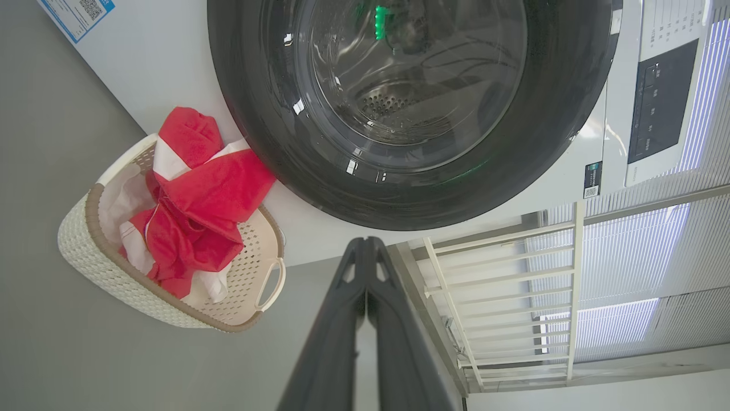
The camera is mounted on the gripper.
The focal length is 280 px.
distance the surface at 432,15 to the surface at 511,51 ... 0.111m
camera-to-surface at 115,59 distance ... 0.401m
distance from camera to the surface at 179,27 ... 0.365m
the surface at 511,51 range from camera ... 0.338m
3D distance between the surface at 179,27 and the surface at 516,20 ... 0.438m
